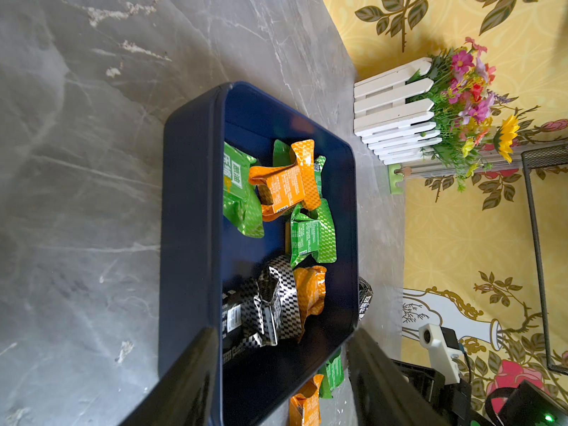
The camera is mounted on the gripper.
Input: Looking at this photo, what's the depth of pixel (100, 172)?
Output: 13 cm
Input: Which is nearer to the camera, would you say: pixel (301, 272) or pixel (232, 237)?
Output: pixel (232, 237)
Input: i need the depth for pixel (507, 48)
Output: 41 cm
Input: From the camera's viewpoint, is pixel (373, 26) closer in than pixel (170, 113)?
Output: no
Input: How far is pixel (373, 26) from pixel (301, 272)?
Output: 41 cm
Input: Depth to pixel (143, 325), please.
Output: 14 cm
